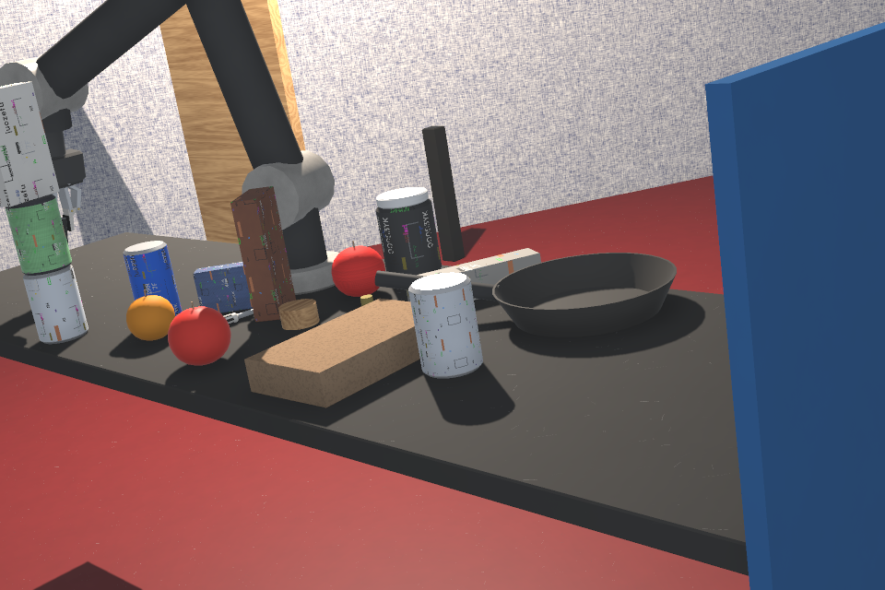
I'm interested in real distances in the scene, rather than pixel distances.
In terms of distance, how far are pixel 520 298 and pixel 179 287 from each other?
699 mm

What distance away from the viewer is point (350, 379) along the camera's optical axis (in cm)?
134.3

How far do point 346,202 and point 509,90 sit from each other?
2.744 ft

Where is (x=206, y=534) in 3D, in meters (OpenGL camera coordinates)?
(-0.520, -0.526, -2.524)

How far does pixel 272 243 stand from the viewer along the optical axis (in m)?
1.692

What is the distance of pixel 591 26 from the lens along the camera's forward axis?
4868 millimetres

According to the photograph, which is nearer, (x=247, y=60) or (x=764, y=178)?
(x=764, y=178)

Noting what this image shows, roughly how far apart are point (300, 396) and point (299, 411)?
0.027 m

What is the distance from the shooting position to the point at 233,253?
7.105 ft

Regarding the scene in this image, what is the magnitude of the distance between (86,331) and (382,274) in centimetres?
52.2

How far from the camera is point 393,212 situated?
174.0 centimetres

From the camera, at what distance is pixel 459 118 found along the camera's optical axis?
4.837 meters

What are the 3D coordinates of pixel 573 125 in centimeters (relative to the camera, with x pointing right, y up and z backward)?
(56.7, 73.1, -495.8)

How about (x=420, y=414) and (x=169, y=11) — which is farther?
(x=169, y=11)

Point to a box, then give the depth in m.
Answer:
(263, 252), 1.663 m

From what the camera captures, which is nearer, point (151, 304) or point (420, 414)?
point (420, 414)

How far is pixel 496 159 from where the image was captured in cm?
491.7

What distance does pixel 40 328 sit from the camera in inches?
68.96

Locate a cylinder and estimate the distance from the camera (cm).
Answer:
[299, 314], 162.4 cm
